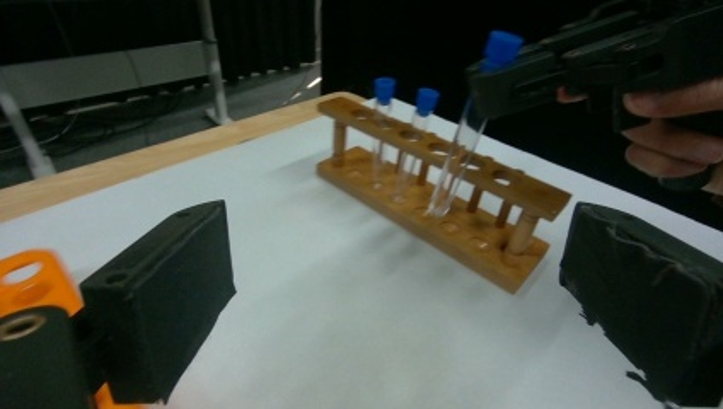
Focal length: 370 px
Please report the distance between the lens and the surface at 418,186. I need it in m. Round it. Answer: 0.39 meters.
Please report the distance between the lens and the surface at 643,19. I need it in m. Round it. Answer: 0.19 meters.
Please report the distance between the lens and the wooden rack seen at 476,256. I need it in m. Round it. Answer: 0.31 meters.
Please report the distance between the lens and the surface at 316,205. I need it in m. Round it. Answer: 0.38 meters.
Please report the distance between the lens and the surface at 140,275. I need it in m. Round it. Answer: 0.06 meters.
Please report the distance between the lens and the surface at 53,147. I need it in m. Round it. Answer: 1.55 meters.
